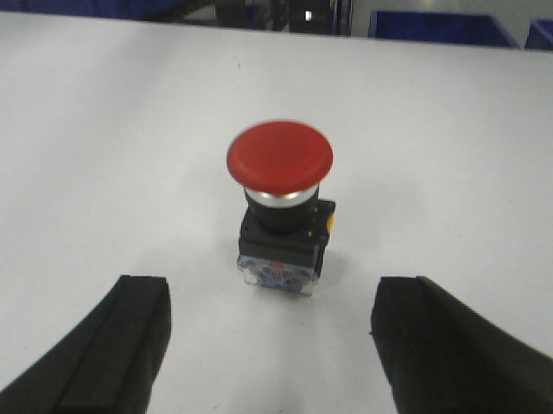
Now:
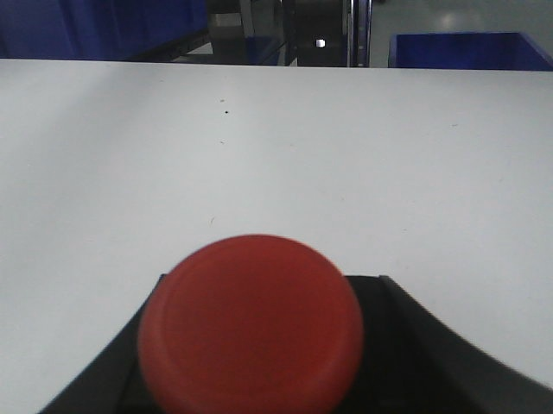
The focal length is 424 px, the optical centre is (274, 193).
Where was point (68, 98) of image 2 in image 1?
[104, 51]
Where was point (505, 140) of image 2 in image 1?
[447, 95]
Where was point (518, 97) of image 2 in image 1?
[462, 65]
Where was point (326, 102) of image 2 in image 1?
[317, 62]
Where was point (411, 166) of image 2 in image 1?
[378, 111]
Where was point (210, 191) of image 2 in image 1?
[231, 123]
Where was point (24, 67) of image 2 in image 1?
[57, 22]
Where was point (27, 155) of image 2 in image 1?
[81, 94]
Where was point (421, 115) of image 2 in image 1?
[389, 75]
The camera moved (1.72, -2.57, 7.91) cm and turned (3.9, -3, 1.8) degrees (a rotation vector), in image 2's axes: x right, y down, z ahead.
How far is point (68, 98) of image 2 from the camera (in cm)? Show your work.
Match in image 1: (104, 51)
Lens distortion: small
With the camera's turn undone = (104, 51) rotated by (-3.9, 3, -1.8) degrees = (129, 90)
Shift in x = 129 - 68 = 61 px
Pixels from centre = 129 - 274 = -145 px
Depth = (focal length * move right - pixels from centre * move ahead) / shift = (424 * 1.72 - (-145) * 7.91) / 61 = (729.28 - (-1146.95)) / 61 = 1876.23 / 61 = 30.8 cm
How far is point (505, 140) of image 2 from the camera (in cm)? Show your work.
Match in image 1: (447, 95)
Lens distortion: small
With the camera's turn undone = (447, 95) rotated by (-3.9, 3, -1.8) degrees = (468, 117)
Shift in x = 468 - 505 = -37 px
Pixels from centre = 468 - 274 = 194 px
Depth = (focal length * move right - pixels from centre * move ahead) / shift = (424 * 1.72 - 194 * 7.91) / (-37) = (729.28 - 1534.54) / (-37) = -805.26 / (-37) = 21.8 cm
